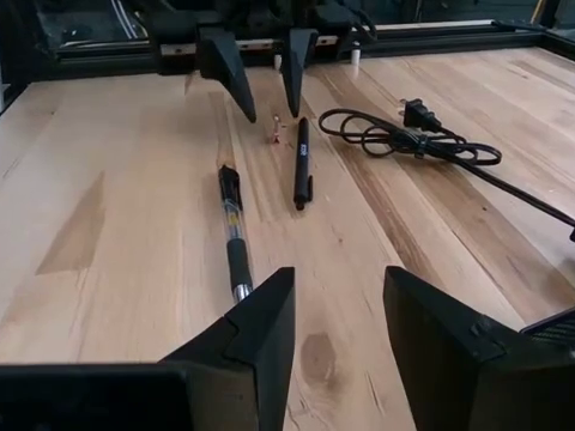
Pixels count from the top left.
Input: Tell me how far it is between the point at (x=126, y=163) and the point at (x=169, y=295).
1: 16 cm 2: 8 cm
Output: 1: 16 cm
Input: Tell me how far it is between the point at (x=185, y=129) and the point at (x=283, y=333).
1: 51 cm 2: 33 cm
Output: 2: 33 cm
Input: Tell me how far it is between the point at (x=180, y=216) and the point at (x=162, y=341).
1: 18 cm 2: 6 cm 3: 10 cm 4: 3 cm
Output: 3: 10 cm
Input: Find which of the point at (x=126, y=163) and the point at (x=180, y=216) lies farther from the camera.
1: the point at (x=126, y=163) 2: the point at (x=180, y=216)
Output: 1: the point at (x=126, y=163)
